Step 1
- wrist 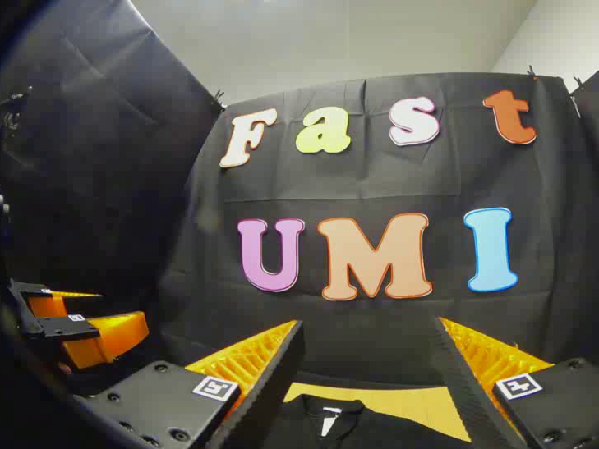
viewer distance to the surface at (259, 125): 1.29 meters
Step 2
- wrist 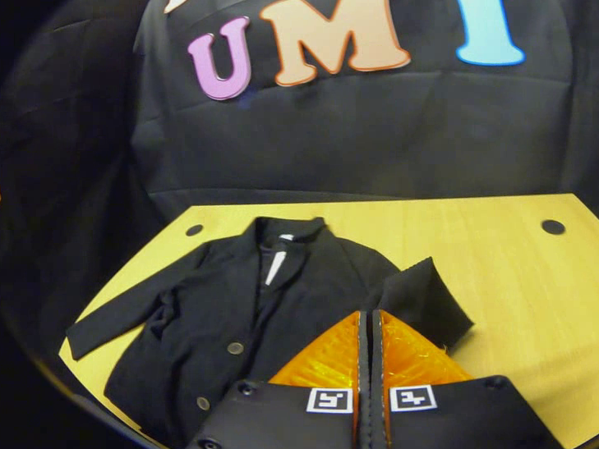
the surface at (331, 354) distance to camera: 0.10 meters
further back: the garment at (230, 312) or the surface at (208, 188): the surface at (208, 188)
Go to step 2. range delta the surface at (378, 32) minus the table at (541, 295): 0.23 meters
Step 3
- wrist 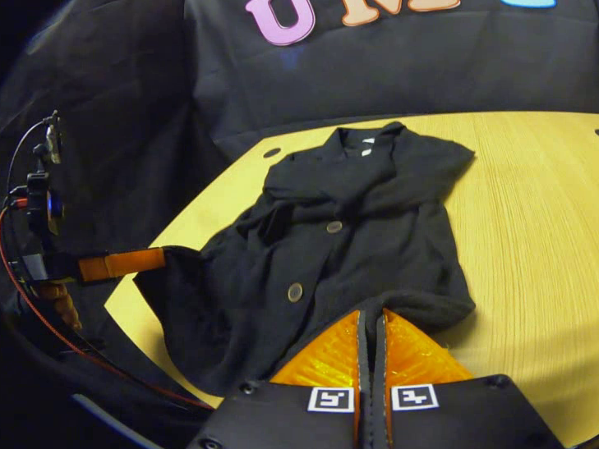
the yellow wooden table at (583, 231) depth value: 0.18 meters
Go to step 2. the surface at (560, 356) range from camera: 0.16 meters
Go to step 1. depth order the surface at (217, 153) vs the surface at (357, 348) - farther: the surface at (217, 153)
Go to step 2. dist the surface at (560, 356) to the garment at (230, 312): 0.47 meters
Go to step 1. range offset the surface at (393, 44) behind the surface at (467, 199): 0.91 meters
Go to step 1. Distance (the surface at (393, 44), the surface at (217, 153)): 1.74 meters
